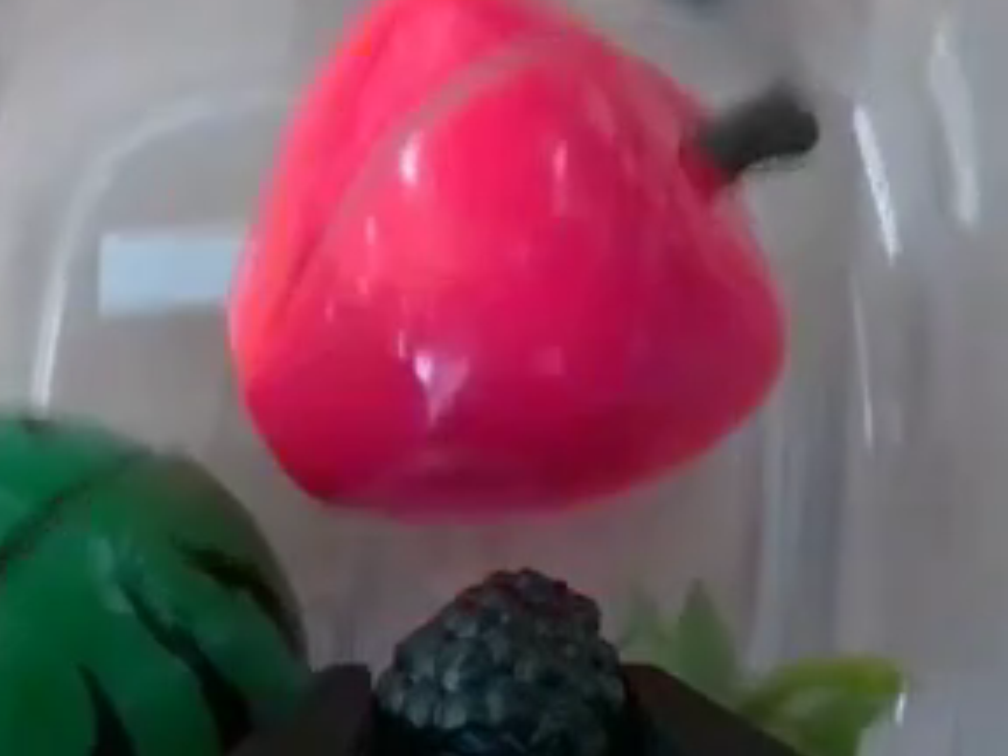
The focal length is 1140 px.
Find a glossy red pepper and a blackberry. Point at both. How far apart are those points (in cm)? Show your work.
Glossy red pepper: pixel (505, 313), depth ≈ 10.1 cm
Blackberry: pixel (505, 708), depth ≈ 9.4 cm
Difference across the image ≈ 3.4 cm
Depth difference = 10.1 - 9.4 = 0.7 cm
Total distance = √(difference across the image² + depth difference²) = √(3.4² + 0.7²) = 3.5 cm
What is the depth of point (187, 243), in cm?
16.7
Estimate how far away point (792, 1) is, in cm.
16.7
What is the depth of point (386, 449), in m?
0.11
